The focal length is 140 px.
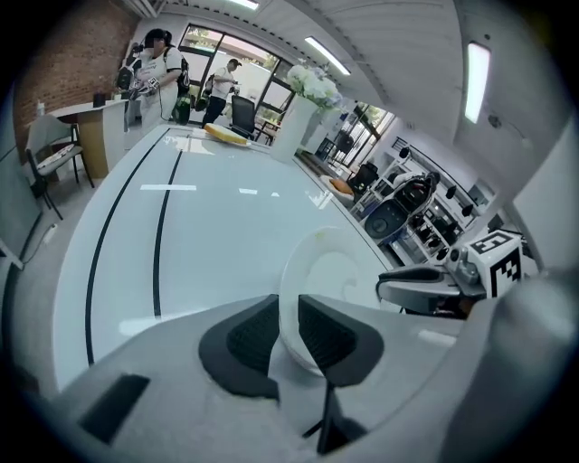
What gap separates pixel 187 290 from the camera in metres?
0.10

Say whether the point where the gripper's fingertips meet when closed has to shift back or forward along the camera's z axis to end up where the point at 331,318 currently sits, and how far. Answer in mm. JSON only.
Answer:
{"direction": "back", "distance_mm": 44}

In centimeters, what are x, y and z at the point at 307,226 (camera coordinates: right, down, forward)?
(3.5, -0.2, 26.5)

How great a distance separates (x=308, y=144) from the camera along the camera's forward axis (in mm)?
4157

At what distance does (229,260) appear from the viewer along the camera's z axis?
14.7 centimetres

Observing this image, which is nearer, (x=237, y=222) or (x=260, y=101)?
(x=237, y=222)

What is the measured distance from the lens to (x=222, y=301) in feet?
0.37

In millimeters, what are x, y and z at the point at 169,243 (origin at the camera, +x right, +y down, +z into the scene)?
(-132, 18, 122)

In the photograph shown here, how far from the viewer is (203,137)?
347 mm

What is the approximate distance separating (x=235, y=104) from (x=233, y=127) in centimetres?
29.3

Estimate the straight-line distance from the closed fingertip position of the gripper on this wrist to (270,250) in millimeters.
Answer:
84

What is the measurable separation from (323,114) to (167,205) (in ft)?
16.61

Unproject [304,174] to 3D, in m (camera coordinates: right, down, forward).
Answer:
(0.058, -0.198, 0.492)

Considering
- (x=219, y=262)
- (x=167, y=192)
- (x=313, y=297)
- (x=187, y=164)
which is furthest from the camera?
(x=187, y=164)

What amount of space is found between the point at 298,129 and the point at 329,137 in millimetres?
5242

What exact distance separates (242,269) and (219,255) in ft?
0.10

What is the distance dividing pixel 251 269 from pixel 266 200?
149 mm

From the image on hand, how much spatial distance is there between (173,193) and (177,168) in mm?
80

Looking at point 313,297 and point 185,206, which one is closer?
point 313,297

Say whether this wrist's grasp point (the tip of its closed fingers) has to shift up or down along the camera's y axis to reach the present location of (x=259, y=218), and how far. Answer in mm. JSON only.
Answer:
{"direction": "up", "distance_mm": 68}

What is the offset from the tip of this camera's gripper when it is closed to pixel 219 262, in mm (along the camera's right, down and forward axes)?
(-86, -14, 30)

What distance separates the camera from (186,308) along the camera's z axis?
0.09 meters

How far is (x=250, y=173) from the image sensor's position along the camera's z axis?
31.0cm

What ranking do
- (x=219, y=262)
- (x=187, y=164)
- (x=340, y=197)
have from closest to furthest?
(x=219, y=262) < (x=187, y=164) < (x=340, y=197)

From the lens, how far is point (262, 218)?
22.2 centimetres

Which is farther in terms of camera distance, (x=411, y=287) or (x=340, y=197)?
(x=340, y=197)

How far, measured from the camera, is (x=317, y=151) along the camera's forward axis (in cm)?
462.8
